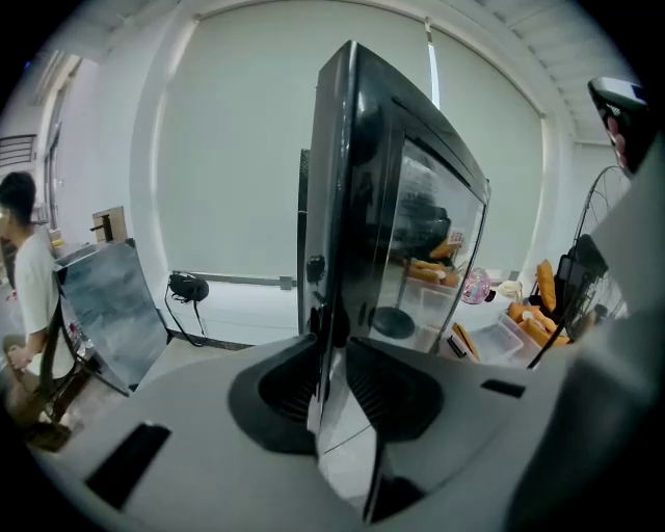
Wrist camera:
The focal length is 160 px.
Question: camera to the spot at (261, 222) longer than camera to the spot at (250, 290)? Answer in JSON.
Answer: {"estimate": false}

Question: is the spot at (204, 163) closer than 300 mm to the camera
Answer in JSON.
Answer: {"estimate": false}

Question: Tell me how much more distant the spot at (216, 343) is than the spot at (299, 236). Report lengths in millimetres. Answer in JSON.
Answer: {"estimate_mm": 572}

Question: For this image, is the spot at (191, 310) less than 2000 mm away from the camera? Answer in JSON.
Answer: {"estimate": true}

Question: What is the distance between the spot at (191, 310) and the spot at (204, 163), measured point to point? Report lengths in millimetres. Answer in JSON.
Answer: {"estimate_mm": 871}

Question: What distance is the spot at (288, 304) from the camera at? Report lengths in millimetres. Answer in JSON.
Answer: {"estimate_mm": 896}

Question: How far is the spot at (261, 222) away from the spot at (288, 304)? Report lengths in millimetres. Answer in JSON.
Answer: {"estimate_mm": 501}

